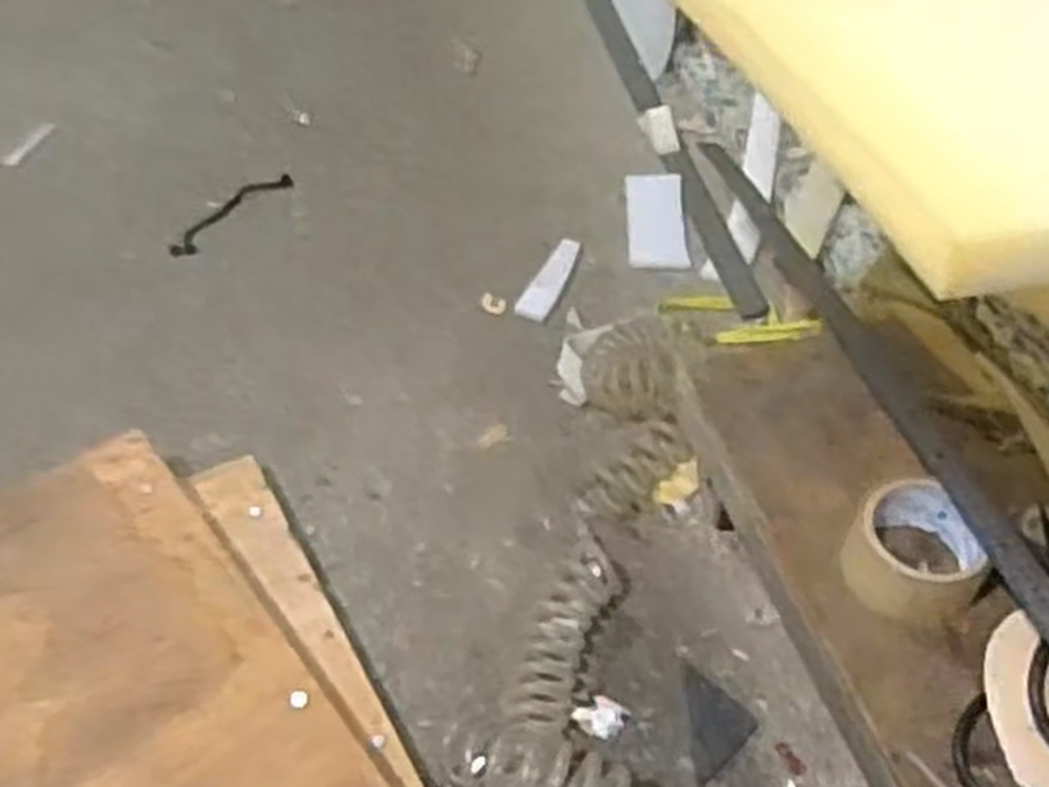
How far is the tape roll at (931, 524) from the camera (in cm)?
78.7
